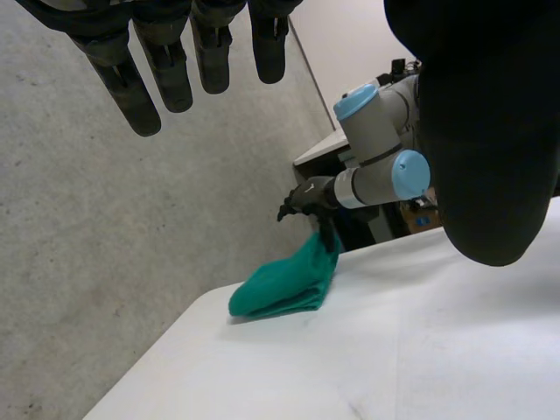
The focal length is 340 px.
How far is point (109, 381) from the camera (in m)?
0.645
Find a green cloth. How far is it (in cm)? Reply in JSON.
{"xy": [290, 284], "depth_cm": 57.8}
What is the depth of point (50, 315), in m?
0.591
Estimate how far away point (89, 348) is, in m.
0.632
